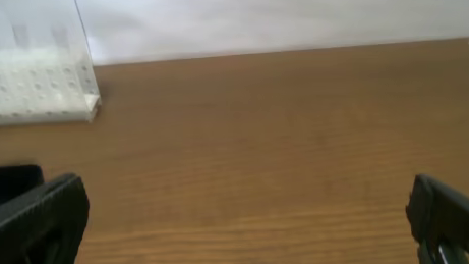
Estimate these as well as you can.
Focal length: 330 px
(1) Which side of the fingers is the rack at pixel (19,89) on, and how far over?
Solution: Estimate: 31.7 centimetres to the left.
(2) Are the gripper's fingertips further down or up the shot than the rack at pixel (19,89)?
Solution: The gripper's fingertips are further down in the shot.
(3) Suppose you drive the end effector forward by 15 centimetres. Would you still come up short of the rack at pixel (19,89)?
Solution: yes
